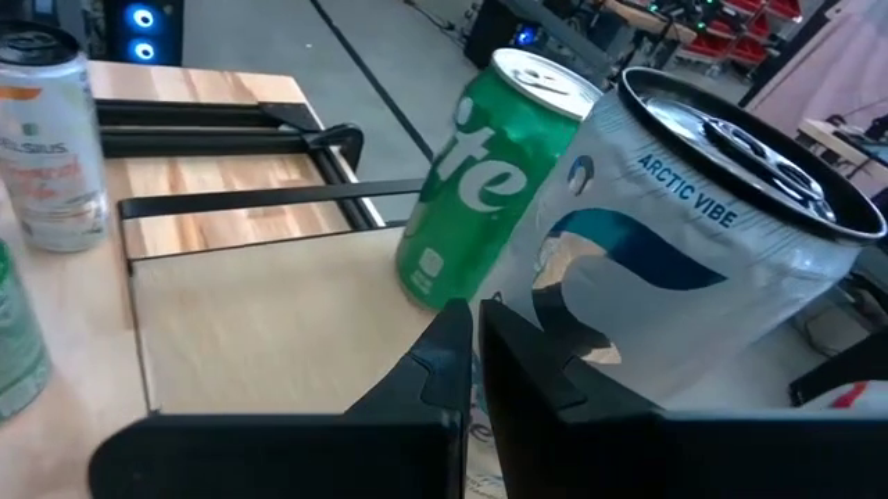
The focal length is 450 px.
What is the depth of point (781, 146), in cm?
11.0
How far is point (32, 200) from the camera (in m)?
0.306
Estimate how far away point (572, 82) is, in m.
0.187
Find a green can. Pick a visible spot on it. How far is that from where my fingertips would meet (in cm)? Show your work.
Where the fingertips would meet: pixel (485, 321), depth ~ 10.9 cm
Green can: pixel (529, 99), depth ~ 16.6 cm
Forward = object depth - fingertip depth = 16.6 - 10.9 = 5.7 cm
Right of the fingertips ~ 2.2 cm
Down from the fingertips ~ -7.2 cm
Distance = sqrt(forward**2 + right**2 + down**2) = sqrt(5.7**2 + 2.2**2 + (-7.2)**2) = 9.4 cm
